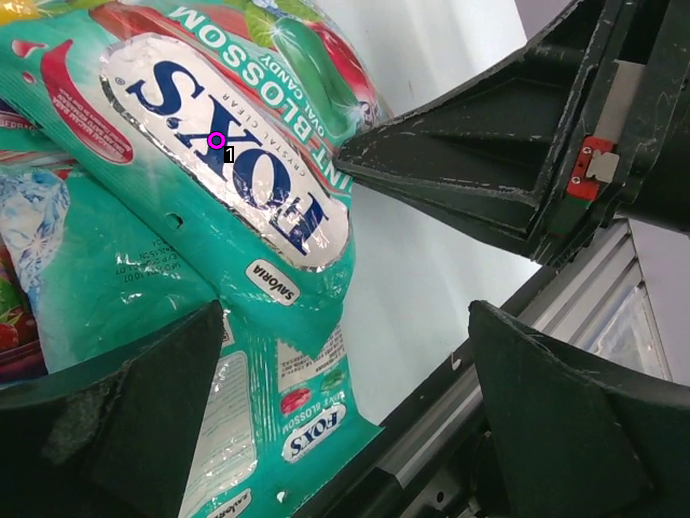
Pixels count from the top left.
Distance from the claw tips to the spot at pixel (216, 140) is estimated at 7.1 cm.
